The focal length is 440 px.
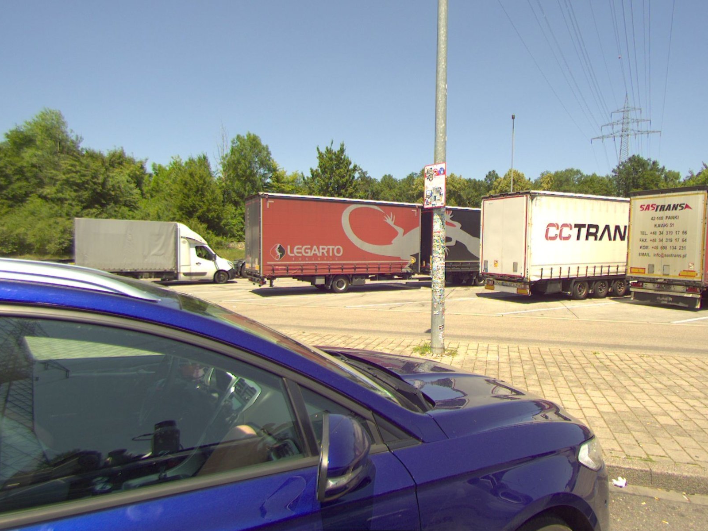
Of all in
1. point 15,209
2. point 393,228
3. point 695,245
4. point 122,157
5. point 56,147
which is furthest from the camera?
point 122,157

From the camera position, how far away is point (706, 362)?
5.80 metres

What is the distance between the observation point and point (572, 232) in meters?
16.5

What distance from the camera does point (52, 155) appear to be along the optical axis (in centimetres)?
4362

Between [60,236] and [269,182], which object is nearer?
[60,236]

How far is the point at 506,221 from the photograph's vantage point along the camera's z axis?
639 inches

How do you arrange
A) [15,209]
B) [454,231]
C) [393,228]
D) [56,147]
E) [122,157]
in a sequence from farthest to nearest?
[122,157]
[56,147]
[15,209]
[454,231]
[393,228]

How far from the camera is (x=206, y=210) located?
37.6 m

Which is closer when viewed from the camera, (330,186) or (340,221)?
(340,221)

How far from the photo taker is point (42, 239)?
1181 inches

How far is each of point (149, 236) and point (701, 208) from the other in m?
23.1

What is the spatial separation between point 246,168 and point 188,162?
493 cm

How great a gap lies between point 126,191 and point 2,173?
10.4m

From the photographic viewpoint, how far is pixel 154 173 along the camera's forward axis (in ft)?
147

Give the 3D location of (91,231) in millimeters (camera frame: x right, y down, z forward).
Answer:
(-12248, -1515, 21260)

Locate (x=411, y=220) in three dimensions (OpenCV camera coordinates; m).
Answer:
(2.77, -2.07, 20.73)

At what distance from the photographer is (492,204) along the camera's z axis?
55.4 feet

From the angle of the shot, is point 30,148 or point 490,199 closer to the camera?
point 490,199

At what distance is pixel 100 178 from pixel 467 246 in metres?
31.6

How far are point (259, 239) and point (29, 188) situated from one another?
130 feet

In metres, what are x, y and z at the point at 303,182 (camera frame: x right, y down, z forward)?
(-5.26, -8.41, 46.25)

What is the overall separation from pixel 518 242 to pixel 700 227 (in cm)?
565

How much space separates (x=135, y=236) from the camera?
72.4 ft
